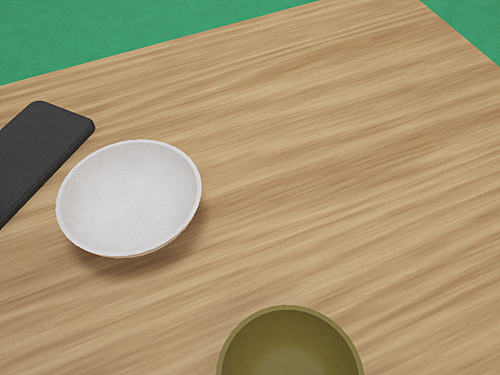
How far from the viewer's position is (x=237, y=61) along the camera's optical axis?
457mm

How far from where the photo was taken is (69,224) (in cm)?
31.7

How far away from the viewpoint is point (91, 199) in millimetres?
346

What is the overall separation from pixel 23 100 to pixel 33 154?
82 mm

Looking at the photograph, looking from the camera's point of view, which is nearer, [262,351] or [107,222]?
[262,351]

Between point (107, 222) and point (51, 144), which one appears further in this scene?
point (51, 144)

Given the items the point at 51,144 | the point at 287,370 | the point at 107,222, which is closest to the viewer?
the point at 287,370

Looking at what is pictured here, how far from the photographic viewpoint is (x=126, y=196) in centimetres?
35.5

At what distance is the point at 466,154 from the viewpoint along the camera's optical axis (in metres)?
0.38

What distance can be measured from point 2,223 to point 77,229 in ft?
0.21

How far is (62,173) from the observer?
375mm

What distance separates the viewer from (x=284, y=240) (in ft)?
1.09

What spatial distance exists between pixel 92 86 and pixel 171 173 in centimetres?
14.8

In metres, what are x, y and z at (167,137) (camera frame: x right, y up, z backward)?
(-0.070, 0.043, -0.397)

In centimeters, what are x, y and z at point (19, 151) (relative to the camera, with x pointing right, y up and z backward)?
(-18.8, 3.0, -38.0)

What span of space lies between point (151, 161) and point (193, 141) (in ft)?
0.16

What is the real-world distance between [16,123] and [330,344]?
0.31m

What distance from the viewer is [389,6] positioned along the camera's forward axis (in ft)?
1.67

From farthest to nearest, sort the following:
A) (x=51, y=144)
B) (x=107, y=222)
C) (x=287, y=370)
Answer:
(x=51, y=144)
(x=107, y=222)
(x=287, y=370)

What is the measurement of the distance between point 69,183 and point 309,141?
19.2 centimetres

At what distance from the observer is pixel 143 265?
32.3 centimetres

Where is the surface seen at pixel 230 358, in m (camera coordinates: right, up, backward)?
(-0.011, -0.098, -0.265)

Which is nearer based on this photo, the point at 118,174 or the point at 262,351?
the point at 262,351
